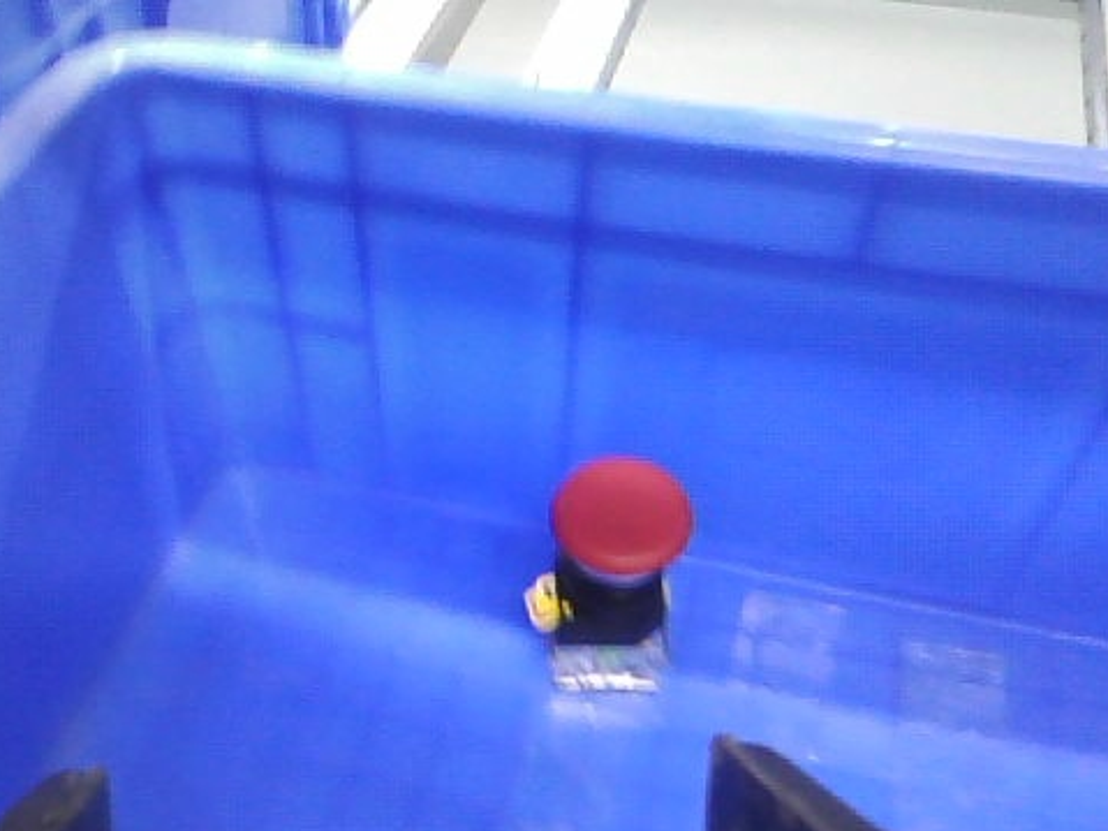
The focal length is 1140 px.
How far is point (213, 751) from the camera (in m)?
0.355
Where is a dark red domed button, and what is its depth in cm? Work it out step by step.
Pixel: (621, 510)
Opposite edges: (551, 516), (692, 516)
Size in the image = 692 - 551 = 141 px
True size ≈ 3.8 cm
Distance = focal length × true size / size in the image = 1140 × 3.8 / 141 = 30.7 cm
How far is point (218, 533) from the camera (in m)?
0.409
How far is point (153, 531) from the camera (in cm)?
39.2
